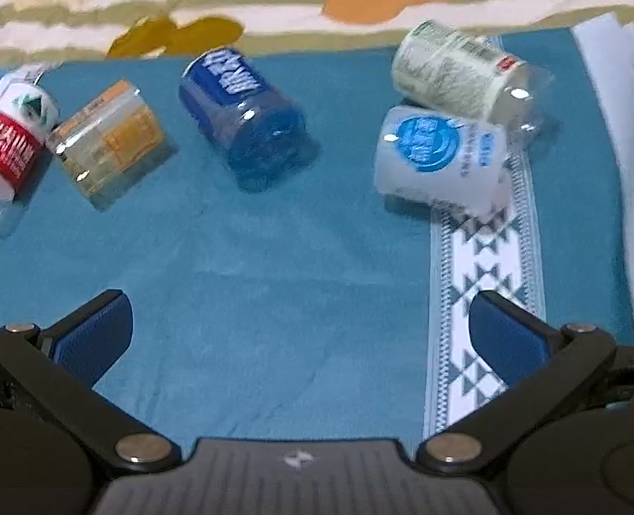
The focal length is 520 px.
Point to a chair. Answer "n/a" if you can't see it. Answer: n/a
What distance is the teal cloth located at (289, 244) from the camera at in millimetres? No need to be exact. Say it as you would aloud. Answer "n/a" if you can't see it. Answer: Three hundred forty-five millimetres
